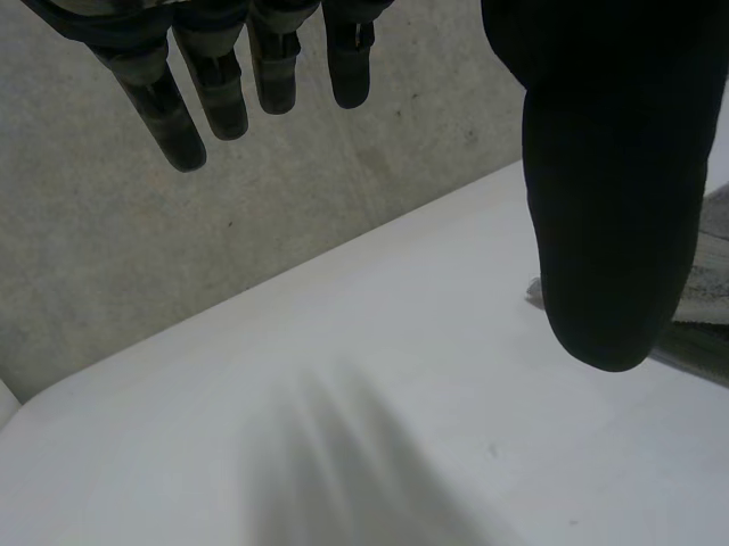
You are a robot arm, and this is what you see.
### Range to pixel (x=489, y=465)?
Roughly 8.1 inches

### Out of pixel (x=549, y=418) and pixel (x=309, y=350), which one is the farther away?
Pixel (x=309, y=350)

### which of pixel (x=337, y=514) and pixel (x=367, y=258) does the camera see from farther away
Pixel (x=367, y=258)

